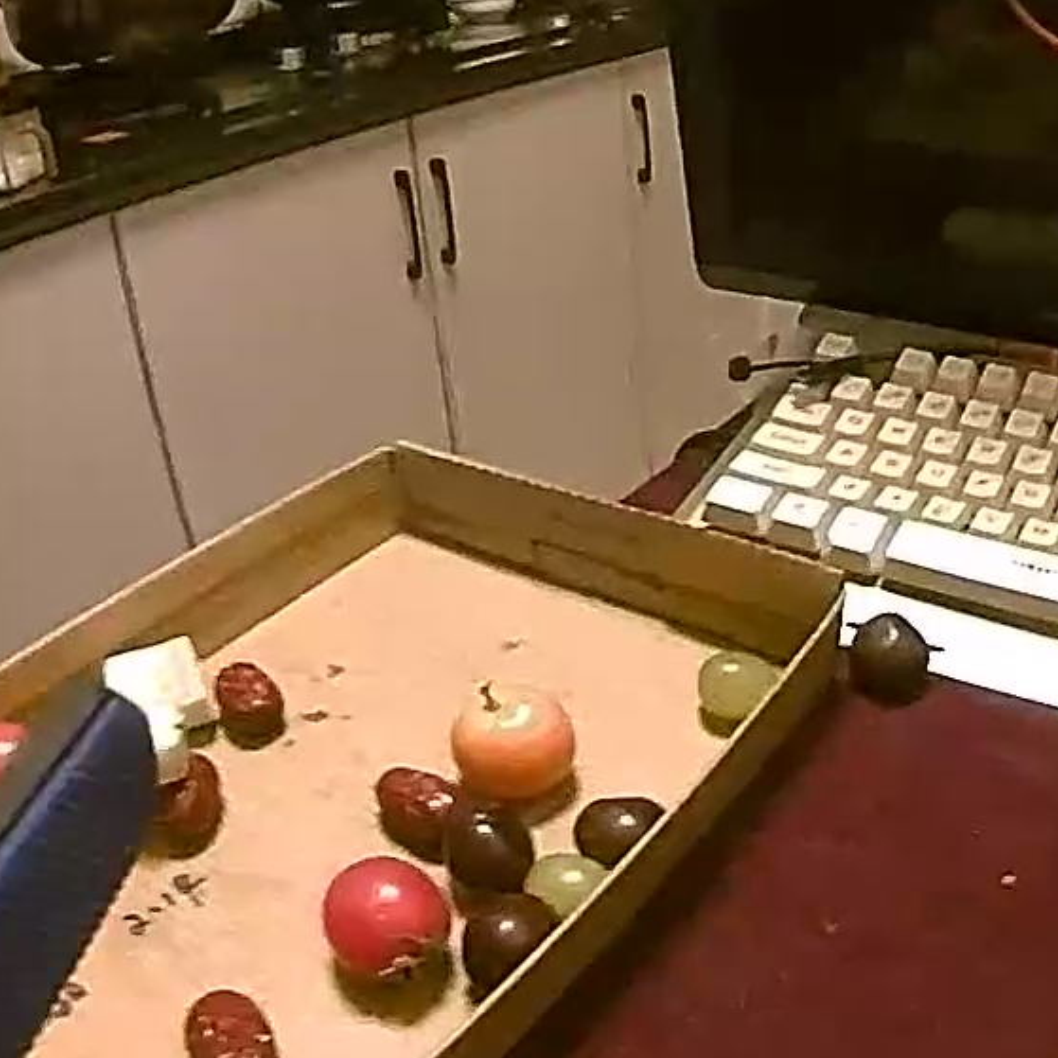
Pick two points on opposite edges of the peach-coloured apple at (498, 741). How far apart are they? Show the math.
Actual size ≈ 3.5 cm
Opposite edges: (451, 741), (574, 741)
Apparent size = 574 - 451 = 123 px
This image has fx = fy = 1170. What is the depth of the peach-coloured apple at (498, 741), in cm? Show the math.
Distance = focal length * actual size / apparent size = 1170 * 3.5 / 123 = 33.3 cm
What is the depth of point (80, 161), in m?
1.00
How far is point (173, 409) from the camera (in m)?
1.07
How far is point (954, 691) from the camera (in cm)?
36.3
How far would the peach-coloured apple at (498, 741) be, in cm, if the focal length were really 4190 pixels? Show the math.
Distance = focal length * actual size / apparent size = 4190 * 3.5 / 123 = 119.2 cm
